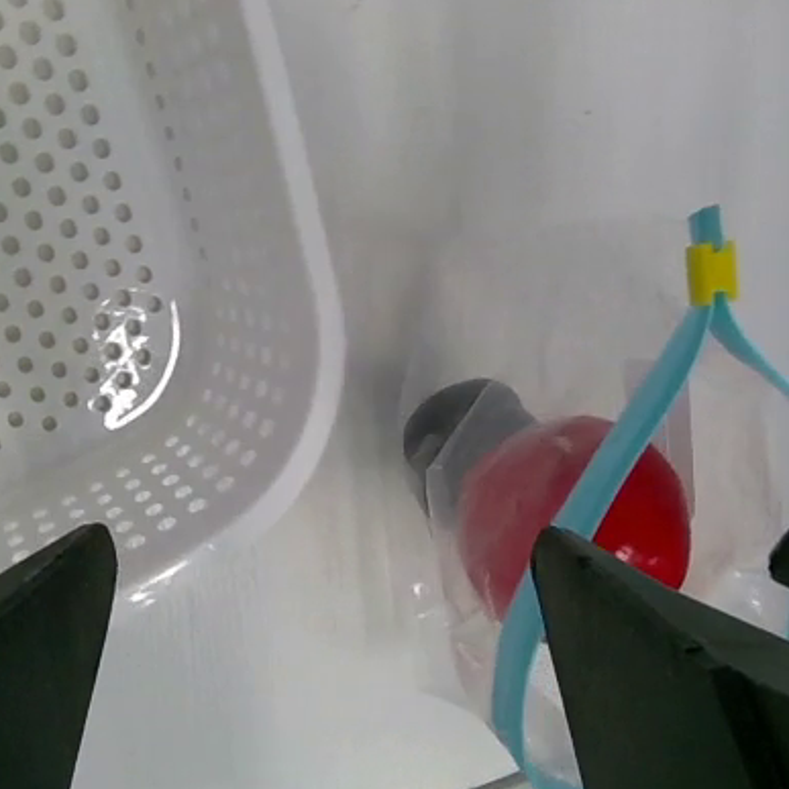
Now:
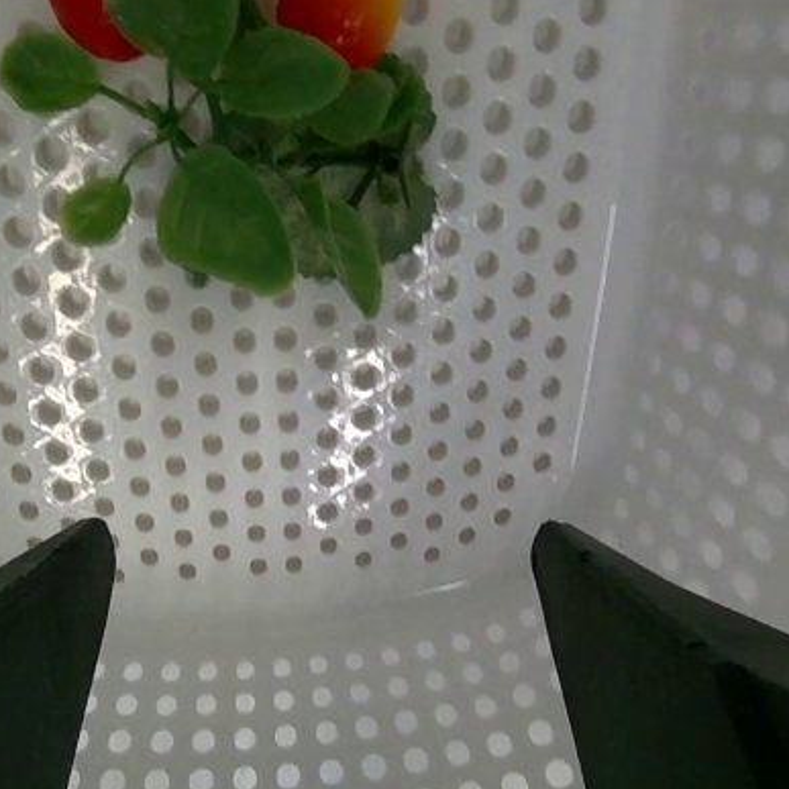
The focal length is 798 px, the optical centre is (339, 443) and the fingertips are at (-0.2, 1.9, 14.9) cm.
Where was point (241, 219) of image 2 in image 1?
out of view
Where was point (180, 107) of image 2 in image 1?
out of view
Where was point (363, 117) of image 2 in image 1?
out of view
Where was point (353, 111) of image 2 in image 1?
out of view
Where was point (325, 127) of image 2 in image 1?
out of view
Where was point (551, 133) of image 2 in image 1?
[50, 60]
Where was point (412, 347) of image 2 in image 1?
[15, 238]
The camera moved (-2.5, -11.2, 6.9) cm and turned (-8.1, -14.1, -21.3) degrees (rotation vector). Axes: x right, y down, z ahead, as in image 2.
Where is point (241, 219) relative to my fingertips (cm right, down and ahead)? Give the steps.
Same point in image 1: out of view, so can't triangulate
Depth: about 16.1 cm
Right of the camera = (x - centre x) * depth / focal length = (241 - 339) * 16.1 / 798 = -2.0 cm
Down from the camera = (y - centre y) * depth / focal length = (219 - 443) * 16.1 / 798 = -4.5 cm
From the fingertips = (right, down, depth) - fingertips = (-2.0, -4.5, 16.1) - (-0.2, 1.9, 14.9) = (-1.8, -6.4, 1.2) cm
Between the fingers? no
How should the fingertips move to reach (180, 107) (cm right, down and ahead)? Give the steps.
Same point in image 1: out of view, so can't triangulate
Depth: about 17.8 cm
Right of the camera = (x - centre x) * depth / focal length = (180 - 339) * 17.8 / 798 = -3.5 cm
Down from the camera = (y - centre y) * depth / focal length = (107 - 443) * 17.8 / 798 = -7.5 cm
From the fingertips = (right, down, depth) - fingertips = (-3.5, -7.5, 17.8) - (-0.2, 1.9, 14.9) = (-3.3, -9.4, 2.9) cm
Between the fingers? no
